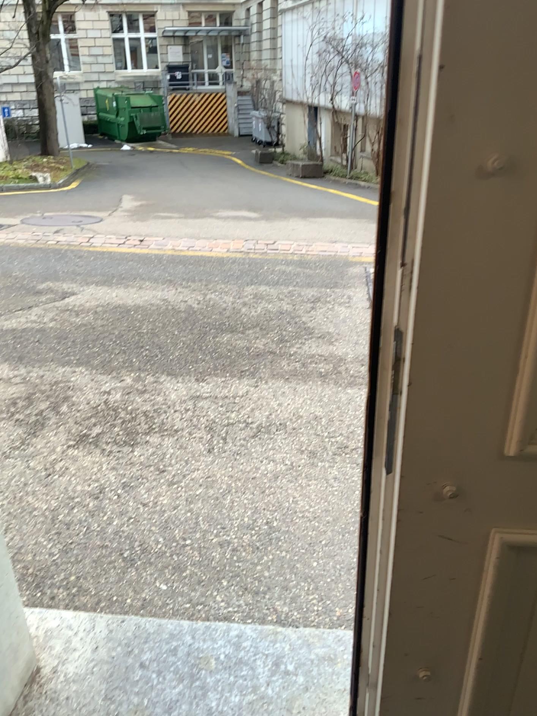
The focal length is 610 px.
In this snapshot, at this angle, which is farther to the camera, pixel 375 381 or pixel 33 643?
pixel 33 643

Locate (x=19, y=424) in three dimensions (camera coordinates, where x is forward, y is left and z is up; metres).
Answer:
(3.02, 1.24, -0.33)

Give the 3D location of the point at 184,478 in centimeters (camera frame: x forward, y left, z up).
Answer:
(264, 36, -52)

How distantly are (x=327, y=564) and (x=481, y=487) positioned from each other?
151 centimetres

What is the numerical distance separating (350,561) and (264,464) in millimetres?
704

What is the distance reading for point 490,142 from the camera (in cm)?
61

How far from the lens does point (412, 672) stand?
0.96m

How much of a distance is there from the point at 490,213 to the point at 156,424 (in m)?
2.58

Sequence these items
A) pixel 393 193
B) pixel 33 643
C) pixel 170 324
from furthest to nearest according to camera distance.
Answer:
pixel 170 324
pixel 33 643
pixel 393 193

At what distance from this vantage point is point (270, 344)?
401 cm

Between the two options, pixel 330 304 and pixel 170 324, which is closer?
pixel 170 324

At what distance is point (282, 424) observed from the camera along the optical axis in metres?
3.06

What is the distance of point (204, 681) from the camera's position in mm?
1610

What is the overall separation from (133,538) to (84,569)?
0.71 feet

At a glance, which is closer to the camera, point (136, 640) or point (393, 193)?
point (393, 193)

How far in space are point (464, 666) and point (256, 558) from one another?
1.35 m

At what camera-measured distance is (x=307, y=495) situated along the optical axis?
2.55 metres

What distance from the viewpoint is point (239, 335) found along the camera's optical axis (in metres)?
4.13

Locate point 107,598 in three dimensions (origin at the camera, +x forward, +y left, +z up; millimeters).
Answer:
(2012, 531, -794)

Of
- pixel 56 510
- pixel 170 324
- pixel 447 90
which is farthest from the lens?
pixel 170 324

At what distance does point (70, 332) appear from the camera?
4080mm

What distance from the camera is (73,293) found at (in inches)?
190

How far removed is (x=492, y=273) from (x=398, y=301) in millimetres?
111
